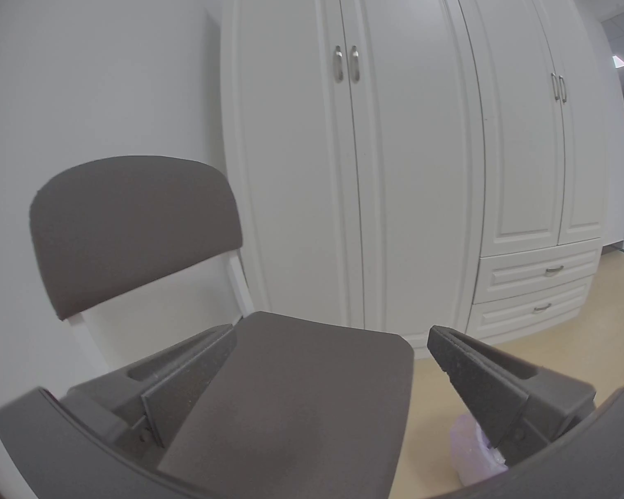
So how far is the surface at 379,84 from the surface at 375,129? Report lengths in millimetres. A rough figure will do.
Best guess: 133 millimetres.
Find the distance between the surface at 398,345 and the camera. Report lengths in millimetres. A rough figure will do.
The depth is 348 millimetres.
The surface at 435,393 and the surface at 160,238: distance? Report lengths in millimetres. A rough figure will do.
912 millimetres
What's the distance to the surface at 435,393 from the camera position? Report lengths in millimetres. A rough figure will do.
Roughly 609 millimetres.
For this image, determine the depth of the surface at 379,84. Report lengths in millimetres. A rough figure will do.
About 461 millimetres.
What's nearer the camera in this picture, the surface at 375,129 or the surface at 181,348?
The surface at 181,348 is closer.
What's the distance between the surface at 358,72 and the surface at 398,345? Report lengths in millimetres. A rough figure will do.
Around 666 millimetres.
